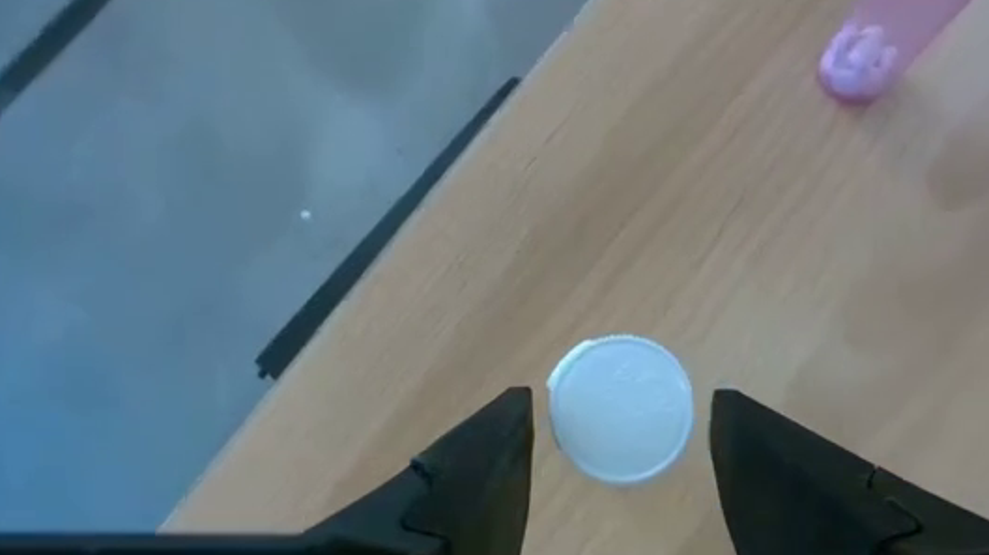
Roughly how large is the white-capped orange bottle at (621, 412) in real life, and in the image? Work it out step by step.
Physical size ≈ 2.6 cm
Edges: (612, 334), (630, 483)
Size in the image = √((630 − 612)² + (483 − 334)²) = 150 px
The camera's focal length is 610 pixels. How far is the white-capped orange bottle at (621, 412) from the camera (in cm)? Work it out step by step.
Distance = focal length × physical size ÷ size in the image = 610 × 2.6 ÷ 150 = 10.6 cm
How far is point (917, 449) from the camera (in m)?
0.159
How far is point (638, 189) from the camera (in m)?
0.175
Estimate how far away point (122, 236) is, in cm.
104.8
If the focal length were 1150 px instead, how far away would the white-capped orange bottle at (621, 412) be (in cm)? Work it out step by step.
Distance = focal length × physical size ÷ size in the image = 1150 × 2.6 ÷ 150 = 19.9 cm
